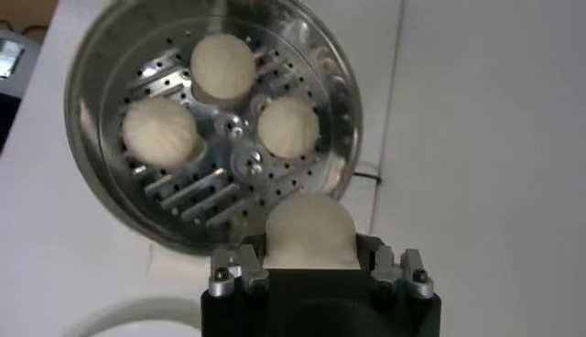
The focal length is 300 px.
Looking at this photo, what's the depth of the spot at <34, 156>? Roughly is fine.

434 mm

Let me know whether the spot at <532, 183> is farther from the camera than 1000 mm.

Nope

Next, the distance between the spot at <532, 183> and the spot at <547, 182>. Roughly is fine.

48 mm

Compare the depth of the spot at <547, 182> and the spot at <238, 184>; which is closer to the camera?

The spot at <238, 184>

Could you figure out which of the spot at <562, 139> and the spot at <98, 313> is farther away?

The spot at <562, 139>

